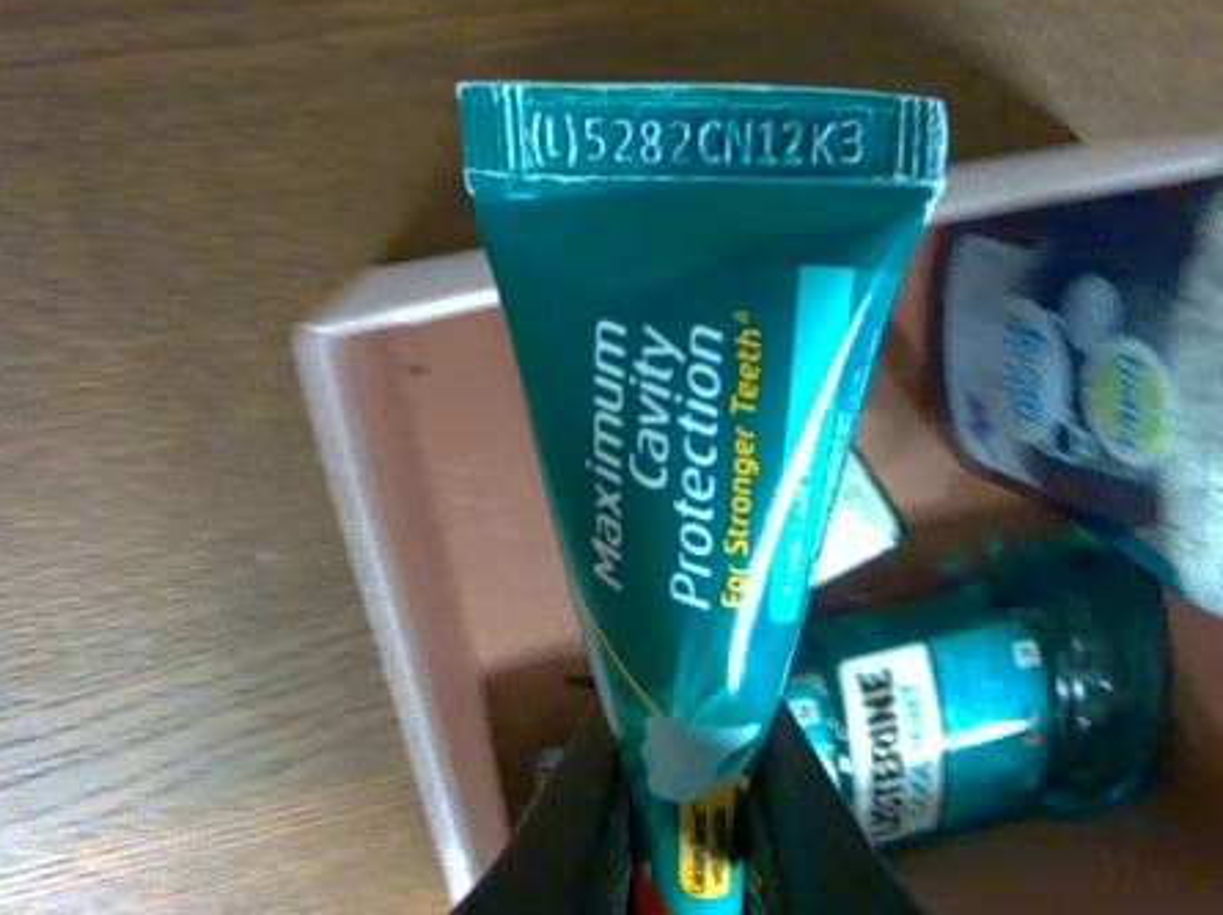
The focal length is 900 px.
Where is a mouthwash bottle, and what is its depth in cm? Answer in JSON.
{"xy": [974, 696], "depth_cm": 23.7}
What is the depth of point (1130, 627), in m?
0.247
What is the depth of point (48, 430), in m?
0.200
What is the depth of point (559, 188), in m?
0.061
